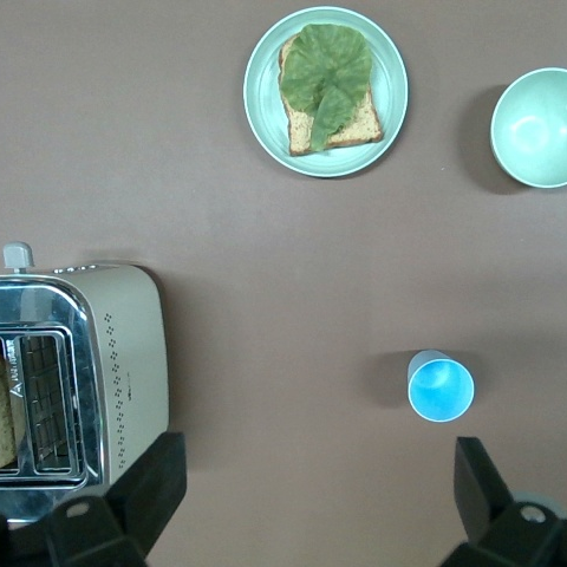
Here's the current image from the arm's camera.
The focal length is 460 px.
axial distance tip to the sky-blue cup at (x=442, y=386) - 41.7cm
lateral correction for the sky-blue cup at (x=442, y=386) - right
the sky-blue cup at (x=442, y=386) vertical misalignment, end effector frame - down by 10.1cm
